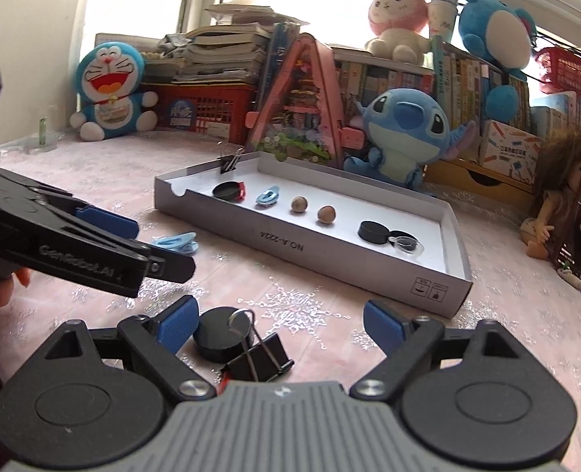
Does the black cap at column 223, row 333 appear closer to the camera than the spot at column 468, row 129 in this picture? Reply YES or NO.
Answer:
YES
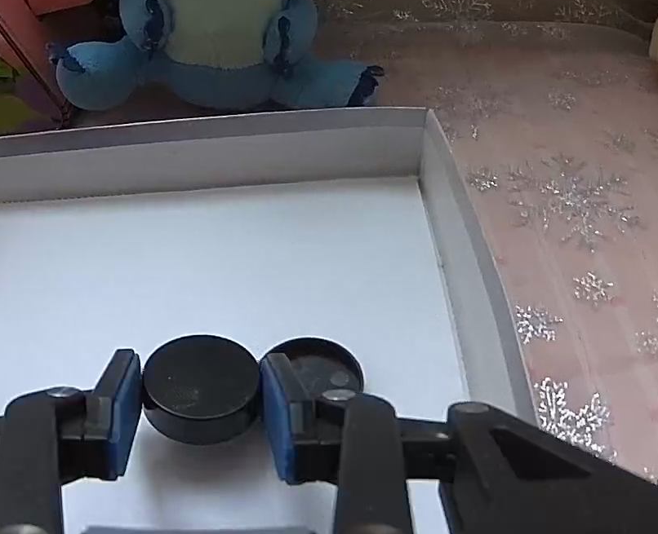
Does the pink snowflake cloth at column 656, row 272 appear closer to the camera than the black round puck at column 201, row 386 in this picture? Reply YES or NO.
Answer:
NO
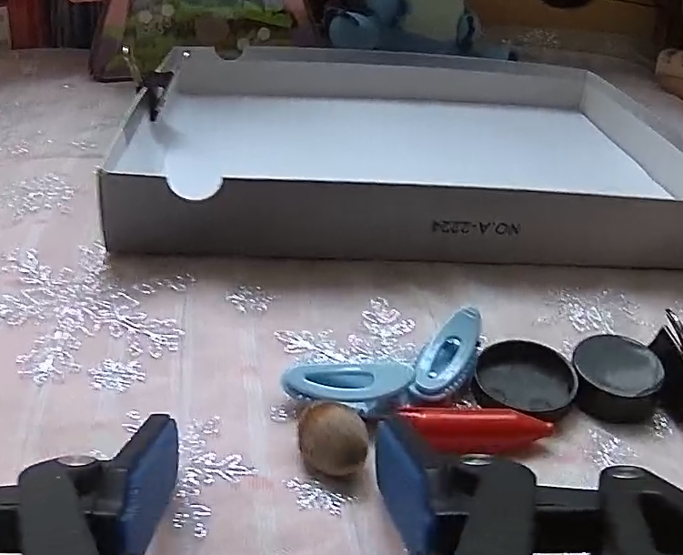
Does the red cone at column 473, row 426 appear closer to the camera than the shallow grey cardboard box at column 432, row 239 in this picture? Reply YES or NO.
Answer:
YES
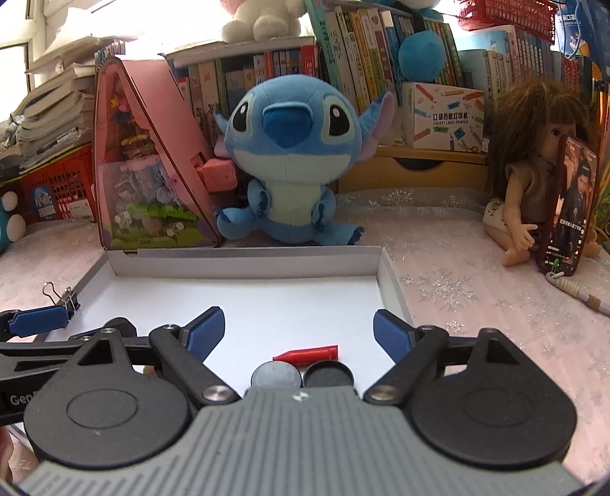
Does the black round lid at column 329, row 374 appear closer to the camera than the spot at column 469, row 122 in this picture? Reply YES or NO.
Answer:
YES
